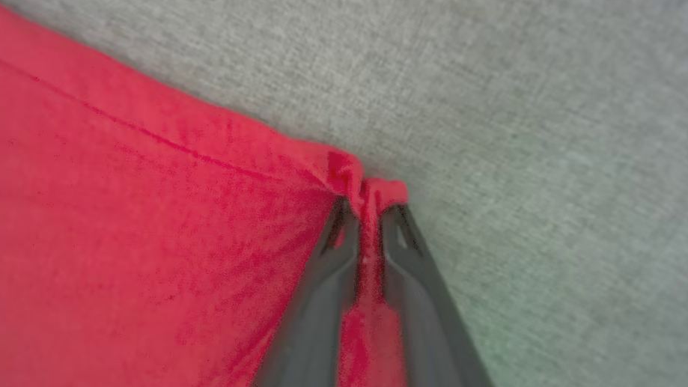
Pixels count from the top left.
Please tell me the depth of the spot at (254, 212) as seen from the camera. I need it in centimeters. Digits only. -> 9.5
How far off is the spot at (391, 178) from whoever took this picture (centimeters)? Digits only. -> 8.8
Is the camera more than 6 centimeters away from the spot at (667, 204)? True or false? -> True
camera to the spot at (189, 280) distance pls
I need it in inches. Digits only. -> 3.9
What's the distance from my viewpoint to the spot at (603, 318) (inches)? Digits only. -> 3.7
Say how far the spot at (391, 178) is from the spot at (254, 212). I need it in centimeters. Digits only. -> 3.6
